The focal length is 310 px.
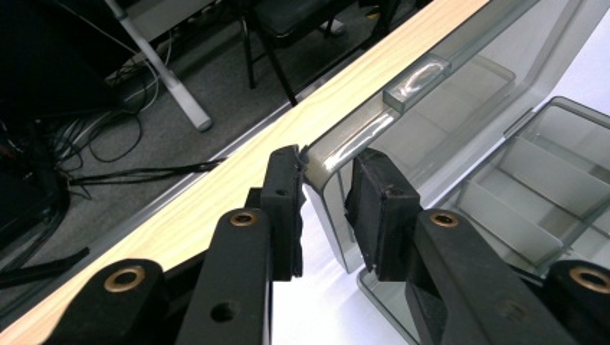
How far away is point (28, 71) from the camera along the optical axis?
1.16 meters

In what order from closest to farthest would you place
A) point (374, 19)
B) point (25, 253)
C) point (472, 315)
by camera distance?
point (472, 315)
point (25, 253)
point (374, 19)

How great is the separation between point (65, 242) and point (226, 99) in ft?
2.77

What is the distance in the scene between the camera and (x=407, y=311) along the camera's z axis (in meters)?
0.21

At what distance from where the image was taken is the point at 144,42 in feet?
4.20

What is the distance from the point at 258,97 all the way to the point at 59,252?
974 millimetres

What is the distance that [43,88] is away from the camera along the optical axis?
124.3cm

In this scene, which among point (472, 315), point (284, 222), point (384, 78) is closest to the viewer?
point (472, 315)

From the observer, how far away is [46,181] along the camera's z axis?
3.965 ft

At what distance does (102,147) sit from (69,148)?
0.18 m

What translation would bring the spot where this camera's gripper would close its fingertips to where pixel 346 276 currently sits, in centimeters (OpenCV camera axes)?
(2.1, 7.6, 12.1)

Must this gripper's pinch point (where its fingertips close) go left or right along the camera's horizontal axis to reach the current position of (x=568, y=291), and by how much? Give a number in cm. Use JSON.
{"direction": "right", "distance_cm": 3.8}

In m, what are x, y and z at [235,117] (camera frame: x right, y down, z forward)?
(-0.297, -0.237, 1.331)

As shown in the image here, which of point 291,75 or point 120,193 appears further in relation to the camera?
point 291,75

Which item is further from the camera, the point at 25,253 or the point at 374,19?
the point at 374,19

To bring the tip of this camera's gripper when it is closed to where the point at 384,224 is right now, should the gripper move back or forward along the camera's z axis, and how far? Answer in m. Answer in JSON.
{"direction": "back", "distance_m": 0.032}

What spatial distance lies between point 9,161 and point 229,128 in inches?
33.01

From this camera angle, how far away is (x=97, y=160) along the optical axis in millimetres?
1381

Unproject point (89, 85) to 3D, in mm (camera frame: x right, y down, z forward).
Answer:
(-856, -347, 1232)

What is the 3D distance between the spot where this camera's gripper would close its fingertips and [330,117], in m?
0.25

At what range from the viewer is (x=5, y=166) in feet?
3.79

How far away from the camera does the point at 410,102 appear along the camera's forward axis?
9.3 cm

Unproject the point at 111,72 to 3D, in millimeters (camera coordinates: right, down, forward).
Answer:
(-972, -503, 1556)

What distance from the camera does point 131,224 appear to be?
3.757 ft

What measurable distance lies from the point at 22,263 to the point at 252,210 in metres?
1.53

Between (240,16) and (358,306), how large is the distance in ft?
3.06
